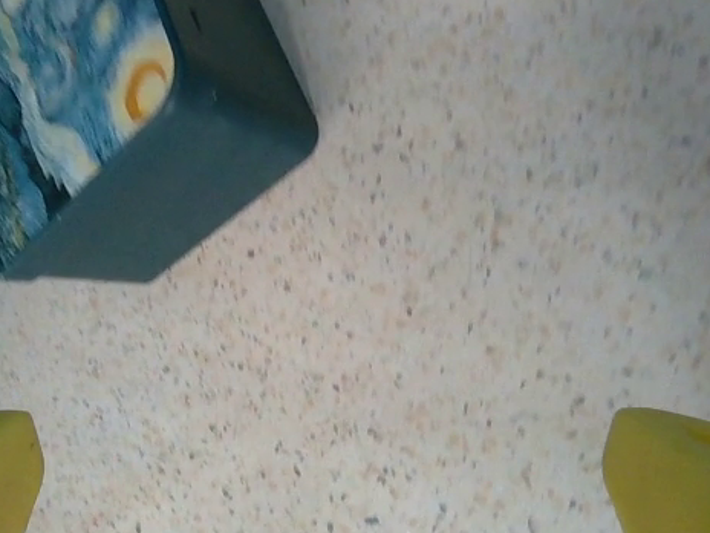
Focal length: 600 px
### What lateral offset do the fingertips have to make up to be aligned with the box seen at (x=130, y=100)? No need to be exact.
6 centimeters to the left

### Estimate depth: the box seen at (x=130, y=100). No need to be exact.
~19 centimeters

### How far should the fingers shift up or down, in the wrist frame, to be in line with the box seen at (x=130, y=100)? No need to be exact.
2 centimeters up

